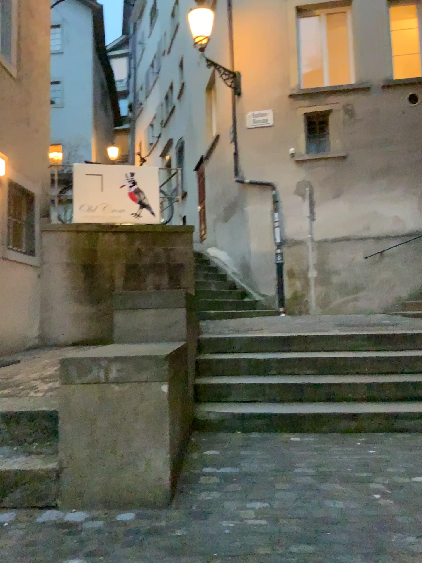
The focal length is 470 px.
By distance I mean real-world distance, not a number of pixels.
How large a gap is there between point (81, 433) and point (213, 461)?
855 mm

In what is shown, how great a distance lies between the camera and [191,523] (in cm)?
186

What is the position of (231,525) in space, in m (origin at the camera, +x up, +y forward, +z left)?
(-0.98, 1.84, -0.08)

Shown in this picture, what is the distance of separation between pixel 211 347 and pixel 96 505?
234 cm

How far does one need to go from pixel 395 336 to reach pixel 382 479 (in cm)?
196

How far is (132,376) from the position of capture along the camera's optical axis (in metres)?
2.08

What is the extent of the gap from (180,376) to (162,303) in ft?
1.88

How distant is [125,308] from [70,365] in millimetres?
1039

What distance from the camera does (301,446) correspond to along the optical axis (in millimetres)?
2824

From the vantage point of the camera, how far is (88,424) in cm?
207

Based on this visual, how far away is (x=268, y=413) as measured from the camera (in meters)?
3.30

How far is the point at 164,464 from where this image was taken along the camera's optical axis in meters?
2.06

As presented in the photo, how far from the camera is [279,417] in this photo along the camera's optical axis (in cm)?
327

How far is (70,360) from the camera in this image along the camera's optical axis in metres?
2.15

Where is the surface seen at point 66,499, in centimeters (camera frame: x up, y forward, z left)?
(-97, 203, 63)

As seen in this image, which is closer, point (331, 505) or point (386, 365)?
point (331, 505)

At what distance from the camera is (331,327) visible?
14.1ft

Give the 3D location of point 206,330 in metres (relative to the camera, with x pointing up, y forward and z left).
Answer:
(-0.54, 4.60, 0.03)

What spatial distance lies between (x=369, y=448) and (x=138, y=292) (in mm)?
1744
